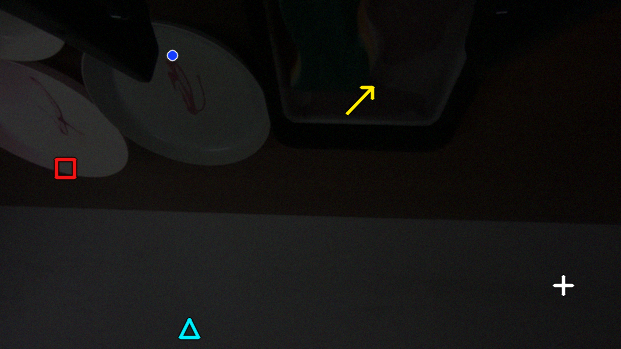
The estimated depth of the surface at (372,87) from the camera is 31.8 cm.
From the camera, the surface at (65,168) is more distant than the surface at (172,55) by 14.1 cm.
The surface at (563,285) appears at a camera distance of 52.3 cm.
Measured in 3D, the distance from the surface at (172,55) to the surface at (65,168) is 27.6 cm.
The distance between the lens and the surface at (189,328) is 54.6 cm.
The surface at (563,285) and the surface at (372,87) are 50.0 cm apart.
